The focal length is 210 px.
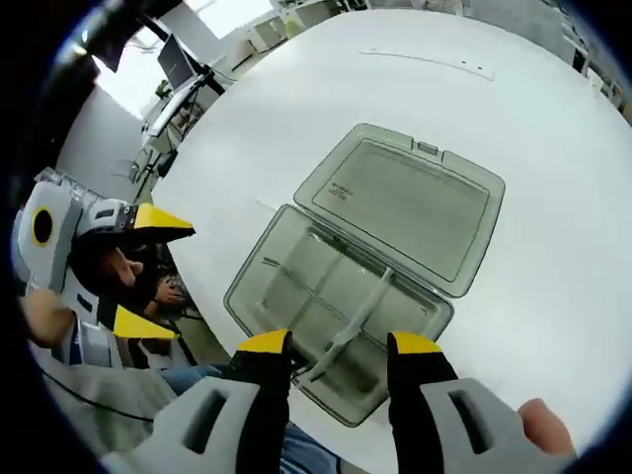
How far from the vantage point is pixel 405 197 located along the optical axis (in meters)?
0.181

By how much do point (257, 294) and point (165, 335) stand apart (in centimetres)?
12.5

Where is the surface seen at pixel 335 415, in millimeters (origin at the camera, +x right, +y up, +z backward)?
(2, -128, -114)

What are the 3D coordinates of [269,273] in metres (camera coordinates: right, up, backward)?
(-0.067, -0.034, -0.210)

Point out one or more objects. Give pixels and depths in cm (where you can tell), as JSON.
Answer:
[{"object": "white table", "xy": [247, 118], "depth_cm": 36.1}, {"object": "clear grey plastic box", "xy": [286, 296]}, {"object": "translucent divider", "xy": [363, 311], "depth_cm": 17.6}]

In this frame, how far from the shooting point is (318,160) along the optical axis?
0.248 metres

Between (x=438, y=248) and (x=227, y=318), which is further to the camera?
(x=227, y=318)

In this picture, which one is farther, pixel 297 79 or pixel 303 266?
pixel 297 79

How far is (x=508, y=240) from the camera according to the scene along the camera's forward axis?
147 mm

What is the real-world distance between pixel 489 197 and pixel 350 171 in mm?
137

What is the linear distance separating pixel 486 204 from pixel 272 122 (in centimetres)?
34.7

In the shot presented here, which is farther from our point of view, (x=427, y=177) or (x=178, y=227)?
(x=427, y=177)

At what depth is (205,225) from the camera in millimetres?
294

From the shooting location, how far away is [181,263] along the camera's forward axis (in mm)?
295

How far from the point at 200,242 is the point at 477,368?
391mm

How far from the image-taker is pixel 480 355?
0.418 feet

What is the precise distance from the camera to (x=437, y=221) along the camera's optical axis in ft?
0.539

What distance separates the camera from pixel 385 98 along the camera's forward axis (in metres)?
0.247
